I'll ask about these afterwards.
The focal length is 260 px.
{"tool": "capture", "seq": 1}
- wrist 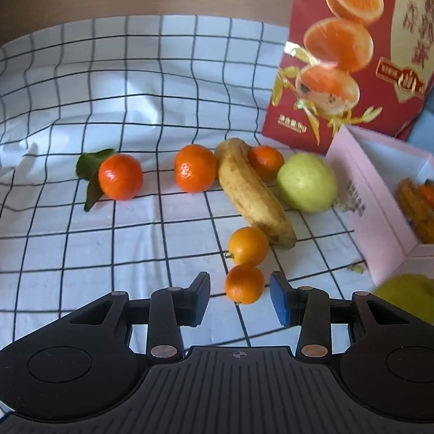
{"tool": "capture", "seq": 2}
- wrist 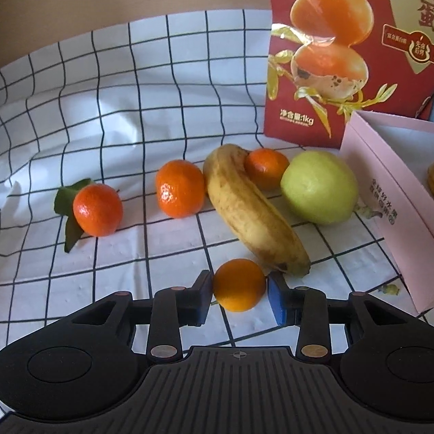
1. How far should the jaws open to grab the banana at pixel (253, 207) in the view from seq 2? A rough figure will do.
about 4cm
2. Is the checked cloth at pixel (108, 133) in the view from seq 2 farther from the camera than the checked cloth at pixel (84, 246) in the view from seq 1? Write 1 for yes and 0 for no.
1
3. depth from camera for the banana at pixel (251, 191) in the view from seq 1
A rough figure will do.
about 23cm
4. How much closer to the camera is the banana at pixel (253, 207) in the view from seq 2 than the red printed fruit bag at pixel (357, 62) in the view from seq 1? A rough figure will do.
7cm
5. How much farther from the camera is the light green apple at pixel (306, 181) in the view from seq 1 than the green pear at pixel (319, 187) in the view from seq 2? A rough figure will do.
5cm
